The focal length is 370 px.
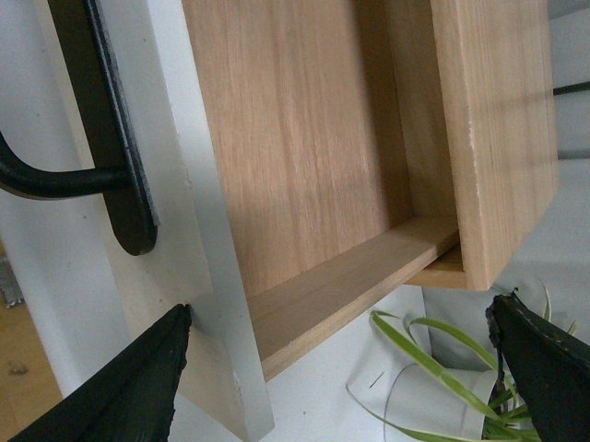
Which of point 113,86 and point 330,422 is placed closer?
point 113,86

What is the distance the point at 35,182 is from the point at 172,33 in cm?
4.9

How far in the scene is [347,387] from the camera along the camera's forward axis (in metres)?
0.442

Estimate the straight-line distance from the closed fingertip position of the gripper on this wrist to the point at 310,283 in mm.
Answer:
86

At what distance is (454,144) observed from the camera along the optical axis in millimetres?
176

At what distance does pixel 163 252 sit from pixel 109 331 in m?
0.185

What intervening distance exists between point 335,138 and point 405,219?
0.318 ft

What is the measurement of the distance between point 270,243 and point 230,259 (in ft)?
0.309

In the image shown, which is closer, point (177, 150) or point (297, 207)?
point (177, 150)

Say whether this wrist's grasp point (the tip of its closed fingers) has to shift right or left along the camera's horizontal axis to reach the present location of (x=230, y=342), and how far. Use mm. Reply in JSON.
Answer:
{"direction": "left", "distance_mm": 25}

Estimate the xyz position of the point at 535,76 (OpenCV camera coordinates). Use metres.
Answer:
(0.189, -0.117, 0.286)

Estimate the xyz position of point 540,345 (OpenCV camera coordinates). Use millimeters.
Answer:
(55, 27, 81)

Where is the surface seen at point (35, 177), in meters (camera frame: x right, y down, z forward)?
(-0.064, -0.012, 0.089)

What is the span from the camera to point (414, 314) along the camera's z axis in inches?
22.56

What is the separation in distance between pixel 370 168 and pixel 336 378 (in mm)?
281

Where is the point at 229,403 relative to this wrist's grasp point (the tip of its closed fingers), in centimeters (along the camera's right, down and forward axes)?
(-2.7, 2.8, 0.2)

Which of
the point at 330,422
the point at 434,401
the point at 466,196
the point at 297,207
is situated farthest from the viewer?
the point at 434,401

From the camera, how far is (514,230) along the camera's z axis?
0.740 feet

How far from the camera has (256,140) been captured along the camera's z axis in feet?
0.601

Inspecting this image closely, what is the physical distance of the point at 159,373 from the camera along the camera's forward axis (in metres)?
0.082

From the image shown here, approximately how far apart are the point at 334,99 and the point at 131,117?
15.7cm

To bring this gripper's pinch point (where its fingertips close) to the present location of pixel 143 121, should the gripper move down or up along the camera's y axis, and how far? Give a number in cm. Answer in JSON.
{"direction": "up", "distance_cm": 4.9}

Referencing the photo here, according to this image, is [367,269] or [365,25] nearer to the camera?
[367,269]

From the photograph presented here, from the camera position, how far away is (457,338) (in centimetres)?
45.5

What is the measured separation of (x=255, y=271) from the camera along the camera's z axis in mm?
182

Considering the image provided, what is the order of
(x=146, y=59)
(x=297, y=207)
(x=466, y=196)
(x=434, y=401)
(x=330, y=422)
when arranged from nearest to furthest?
1. (x=146, y=59)
2. (x=466, y=196)
3. (x=297, y=207)
4. (x=330, y=422)
5. (x=434, y=401)

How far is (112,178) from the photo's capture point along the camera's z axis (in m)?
0.099
